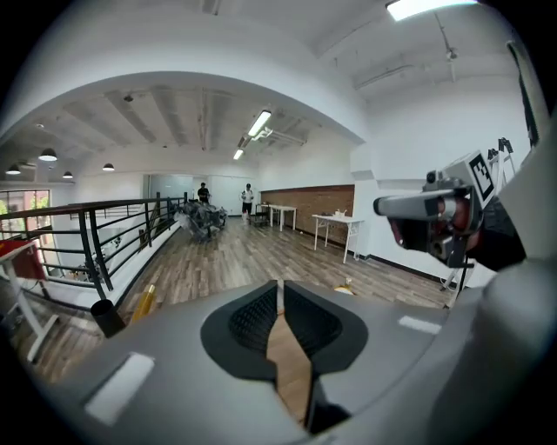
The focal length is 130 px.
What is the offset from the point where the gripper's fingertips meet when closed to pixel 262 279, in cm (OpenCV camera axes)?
(-23.5, 74.3, 148.3)

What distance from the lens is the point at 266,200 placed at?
6.089 metres

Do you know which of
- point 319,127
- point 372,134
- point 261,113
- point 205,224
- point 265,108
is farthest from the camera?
point 205,224

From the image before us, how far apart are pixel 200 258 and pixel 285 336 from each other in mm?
2180

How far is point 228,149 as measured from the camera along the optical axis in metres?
5.305

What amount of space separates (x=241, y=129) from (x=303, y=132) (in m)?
1.992

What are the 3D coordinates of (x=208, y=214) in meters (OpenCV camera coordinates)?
(-1.996, -0.106, 3.394)

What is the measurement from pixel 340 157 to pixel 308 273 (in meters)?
2.474

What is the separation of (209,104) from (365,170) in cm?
380.6

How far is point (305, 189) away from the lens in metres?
3.827

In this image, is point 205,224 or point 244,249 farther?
point 205,224

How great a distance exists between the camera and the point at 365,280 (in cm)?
152.0

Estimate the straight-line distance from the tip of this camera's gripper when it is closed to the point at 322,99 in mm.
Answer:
2011

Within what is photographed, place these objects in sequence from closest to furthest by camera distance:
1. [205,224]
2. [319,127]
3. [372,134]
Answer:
[372,134], [319,127], [205,224]

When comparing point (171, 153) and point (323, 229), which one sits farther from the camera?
point (171, 153)

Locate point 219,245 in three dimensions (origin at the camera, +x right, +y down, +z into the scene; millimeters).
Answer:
(-1289, 591, 2631)

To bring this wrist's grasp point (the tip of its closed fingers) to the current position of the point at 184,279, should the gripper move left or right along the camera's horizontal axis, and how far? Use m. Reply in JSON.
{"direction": "left", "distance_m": 1.213}

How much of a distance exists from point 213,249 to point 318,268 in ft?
6.490

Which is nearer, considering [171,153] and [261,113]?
[261,113]

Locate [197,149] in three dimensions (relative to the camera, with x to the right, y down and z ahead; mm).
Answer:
(-3587, -2991, 4815)

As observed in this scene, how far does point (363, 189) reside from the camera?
214.4 cm

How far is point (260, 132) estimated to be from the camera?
9.891 feet

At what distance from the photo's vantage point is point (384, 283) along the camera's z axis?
138.8 centimetres

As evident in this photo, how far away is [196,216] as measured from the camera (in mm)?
3758

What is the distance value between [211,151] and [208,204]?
10.404ft

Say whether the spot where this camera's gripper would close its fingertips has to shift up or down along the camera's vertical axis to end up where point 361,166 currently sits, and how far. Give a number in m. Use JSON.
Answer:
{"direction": "up", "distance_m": 0.943}

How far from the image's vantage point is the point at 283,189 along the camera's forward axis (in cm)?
480.8
